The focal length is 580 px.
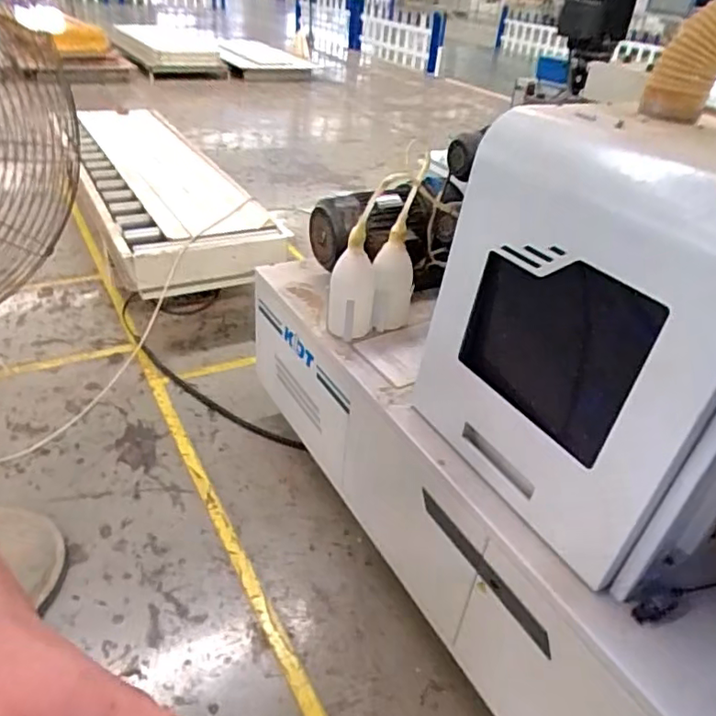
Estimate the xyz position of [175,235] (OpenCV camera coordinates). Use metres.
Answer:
(-0.711, -0.478, 2.272)

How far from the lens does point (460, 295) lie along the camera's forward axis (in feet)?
3.937

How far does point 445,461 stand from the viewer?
118.6 centimetres

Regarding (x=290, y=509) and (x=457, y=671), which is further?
(x=290, y=509)

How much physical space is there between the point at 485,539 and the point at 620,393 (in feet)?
1.232

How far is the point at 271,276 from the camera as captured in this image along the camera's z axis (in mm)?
1779

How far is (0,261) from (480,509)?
3.356 feet

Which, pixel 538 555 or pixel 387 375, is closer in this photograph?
pixel 538 555

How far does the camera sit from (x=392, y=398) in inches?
52.80

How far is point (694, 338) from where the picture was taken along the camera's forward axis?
77.1 cm

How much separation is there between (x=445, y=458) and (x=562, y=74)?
105.4 centimetres

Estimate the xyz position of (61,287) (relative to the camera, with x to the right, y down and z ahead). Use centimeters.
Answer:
(-132.9, -31.4, 260.7)

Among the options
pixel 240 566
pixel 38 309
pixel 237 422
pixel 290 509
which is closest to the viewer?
pixel 240 566

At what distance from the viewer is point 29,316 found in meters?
2.439

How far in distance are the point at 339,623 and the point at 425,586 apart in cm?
24.9

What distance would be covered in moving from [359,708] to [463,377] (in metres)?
0.796

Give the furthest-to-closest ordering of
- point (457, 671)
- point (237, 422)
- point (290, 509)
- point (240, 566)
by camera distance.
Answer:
point (237, 422)
point (290, 509)
point (240, 566)
point (457, 671)

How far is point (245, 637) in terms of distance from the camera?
1436 mm

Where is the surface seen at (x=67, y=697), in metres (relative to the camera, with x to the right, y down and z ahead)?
(-0.083, 0.097, 0.167)

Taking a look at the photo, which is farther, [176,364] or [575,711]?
[176,364]

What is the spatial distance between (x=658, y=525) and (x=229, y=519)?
1212mm

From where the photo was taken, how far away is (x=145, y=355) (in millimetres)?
2272

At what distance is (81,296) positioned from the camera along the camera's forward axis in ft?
8.543
